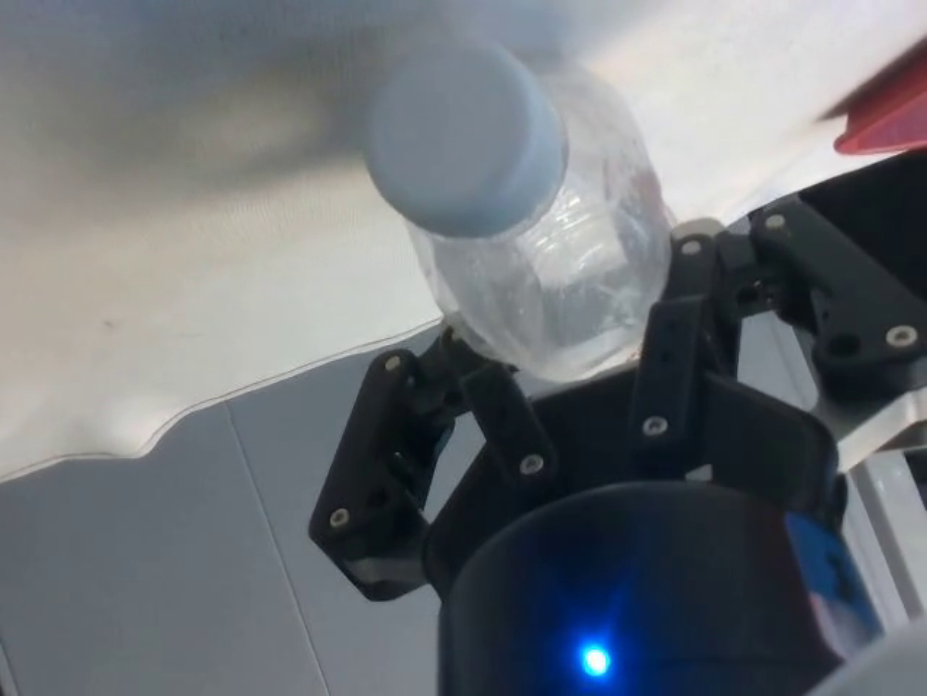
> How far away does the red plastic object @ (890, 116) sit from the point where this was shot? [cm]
38.5 cm
